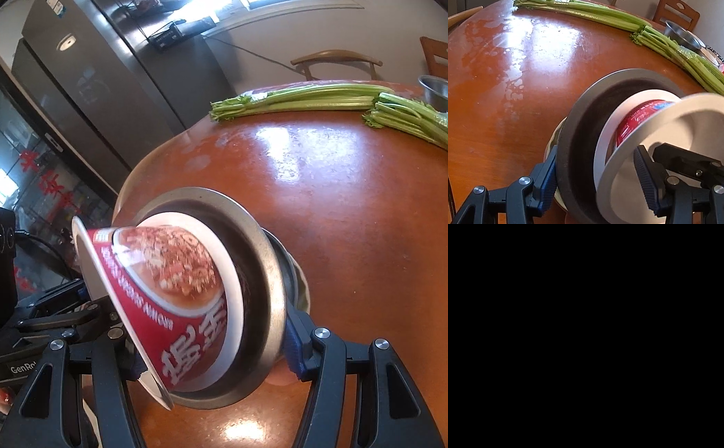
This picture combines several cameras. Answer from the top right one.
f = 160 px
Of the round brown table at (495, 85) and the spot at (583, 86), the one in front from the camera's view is the round brown table at (495, 85).
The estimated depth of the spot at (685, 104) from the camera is three inches.
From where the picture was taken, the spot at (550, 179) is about three inches away.
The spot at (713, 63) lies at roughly seventeen inches from the camera.
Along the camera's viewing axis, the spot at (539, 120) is eight inches out.
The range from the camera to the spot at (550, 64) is eleven inches.
